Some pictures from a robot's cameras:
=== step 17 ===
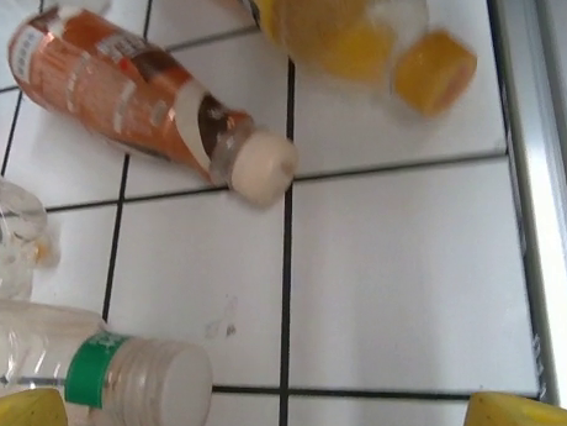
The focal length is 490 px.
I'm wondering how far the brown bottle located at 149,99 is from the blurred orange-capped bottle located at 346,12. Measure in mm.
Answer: 96
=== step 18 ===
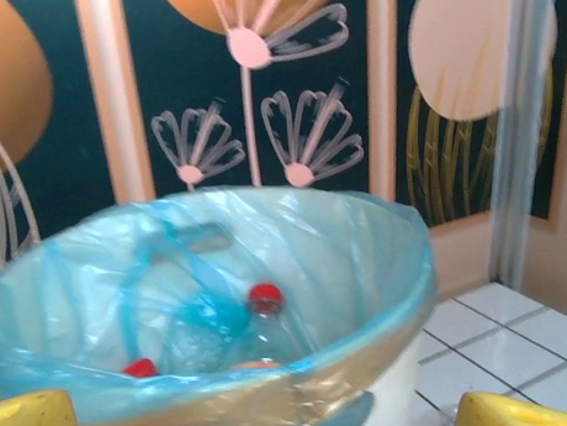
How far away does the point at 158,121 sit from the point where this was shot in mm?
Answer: 544
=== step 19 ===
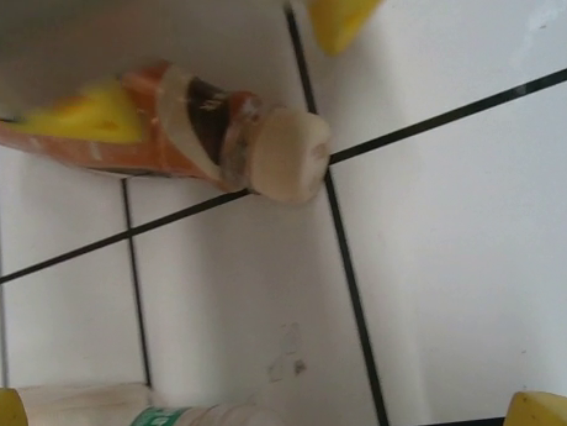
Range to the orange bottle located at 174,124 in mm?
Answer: 174
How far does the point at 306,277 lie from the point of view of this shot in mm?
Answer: 185
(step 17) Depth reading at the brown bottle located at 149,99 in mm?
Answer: 229
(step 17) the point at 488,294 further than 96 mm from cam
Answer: yes
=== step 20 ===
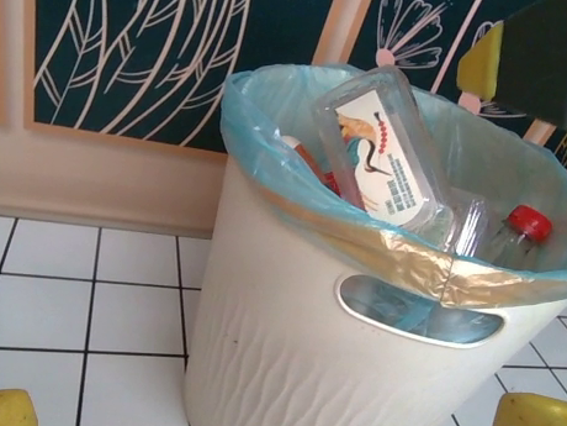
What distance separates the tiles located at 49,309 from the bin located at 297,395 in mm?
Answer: 313
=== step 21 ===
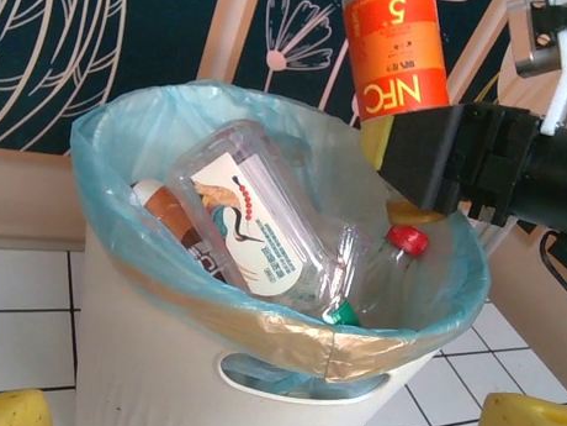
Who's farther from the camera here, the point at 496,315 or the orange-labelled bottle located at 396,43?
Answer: point at 496,315
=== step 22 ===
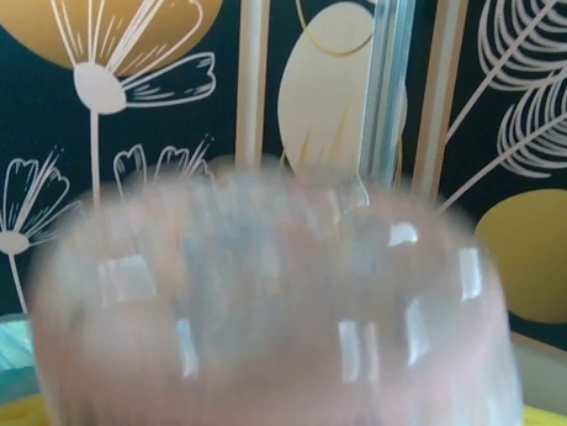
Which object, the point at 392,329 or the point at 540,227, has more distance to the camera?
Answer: point at 540,227
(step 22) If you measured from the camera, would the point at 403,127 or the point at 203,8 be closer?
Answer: point at 203,8
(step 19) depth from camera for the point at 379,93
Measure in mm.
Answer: 184
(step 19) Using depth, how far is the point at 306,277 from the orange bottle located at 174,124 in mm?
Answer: 74
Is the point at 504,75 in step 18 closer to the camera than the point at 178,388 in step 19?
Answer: no
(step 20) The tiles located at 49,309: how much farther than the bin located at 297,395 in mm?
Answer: 184
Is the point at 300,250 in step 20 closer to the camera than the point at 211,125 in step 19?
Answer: no
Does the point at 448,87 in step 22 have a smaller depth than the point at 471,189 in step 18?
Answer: yes
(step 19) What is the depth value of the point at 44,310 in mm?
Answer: 244
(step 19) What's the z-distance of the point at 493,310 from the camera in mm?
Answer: 155
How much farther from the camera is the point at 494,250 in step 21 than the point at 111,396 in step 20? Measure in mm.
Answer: 512
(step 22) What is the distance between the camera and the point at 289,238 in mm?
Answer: 72
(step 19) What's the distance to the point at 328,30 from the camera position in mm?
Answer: 142
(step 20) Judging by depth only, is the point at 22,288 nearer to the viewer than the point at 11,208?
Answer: yes
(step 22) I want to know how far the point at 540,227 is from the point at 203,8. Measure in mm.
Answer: 496
